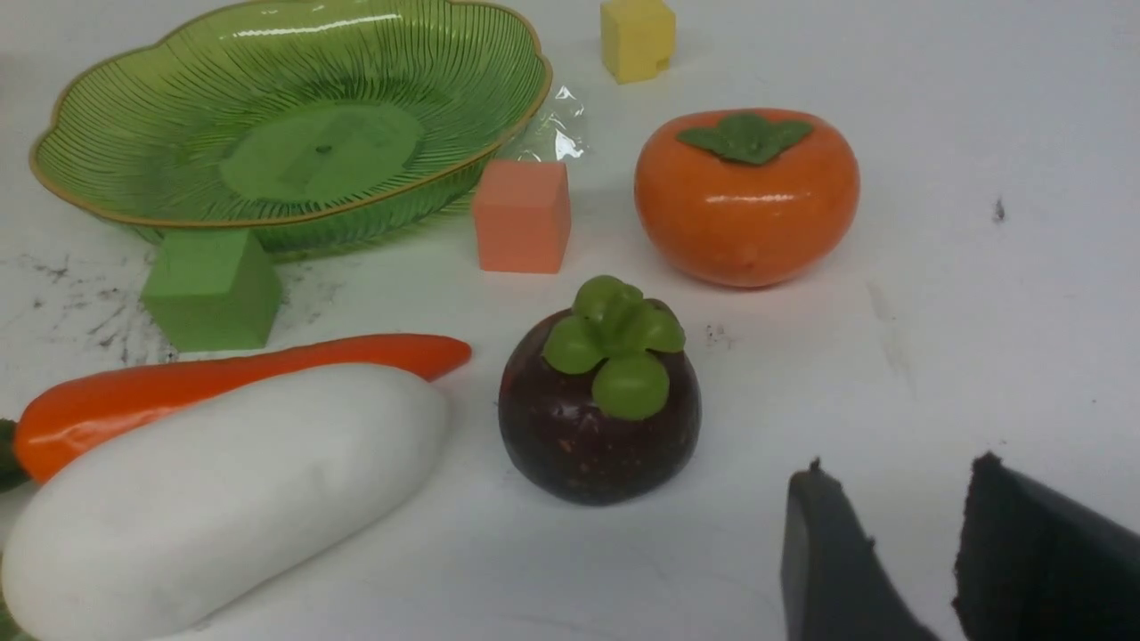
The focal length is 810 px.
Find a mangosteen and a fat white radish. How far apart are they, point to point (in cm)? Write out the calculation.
Mangosteen: pixel (599, 393), depth: about 22.3 cm
Fat white radish: pixel (227, 490), depth: about 21.2 cm
Difference across the image: about 10.0 cm
Depth difference = 22.3 - 21.2 = 1.1 cm
Total distance = sqrt(difference across the image^2 + depth difference^2) = sqrt(10.0^2 + 1.1^2) = 10.1 cm
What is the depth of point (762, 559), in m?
0.241
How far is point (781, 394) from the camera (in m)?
0.288
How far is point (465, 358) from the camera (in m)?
0.304
